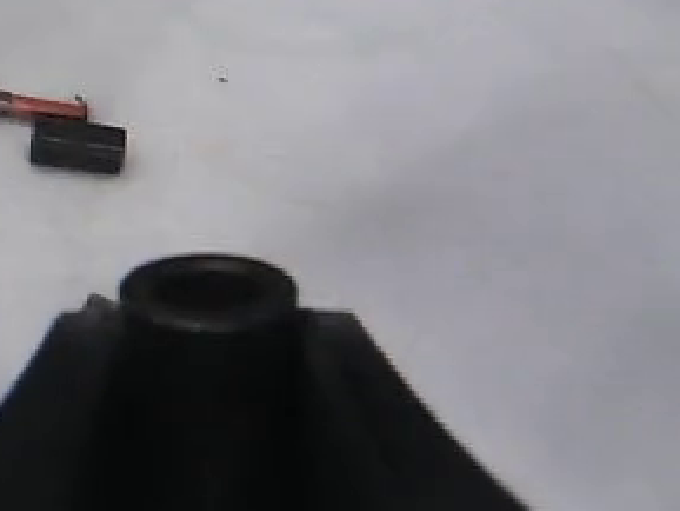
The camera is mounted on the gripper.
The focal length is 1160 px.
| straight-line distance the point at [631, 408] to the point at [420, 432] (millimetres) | 361 |
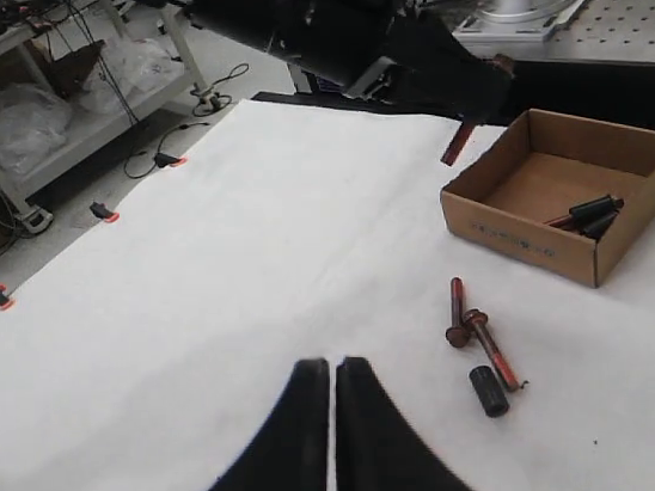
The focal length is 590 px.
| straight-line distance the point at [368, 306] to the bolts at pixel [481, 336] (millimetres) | 111 |
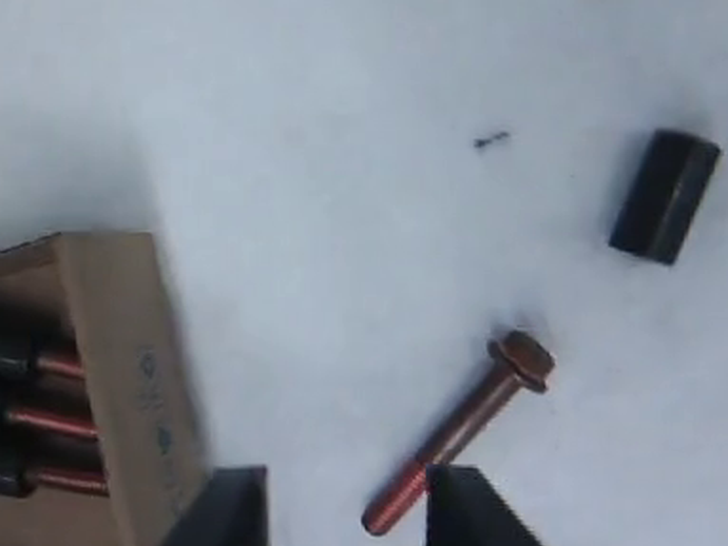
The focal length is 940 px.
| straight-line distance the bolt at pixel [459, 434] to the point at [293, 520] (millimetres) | 60 |
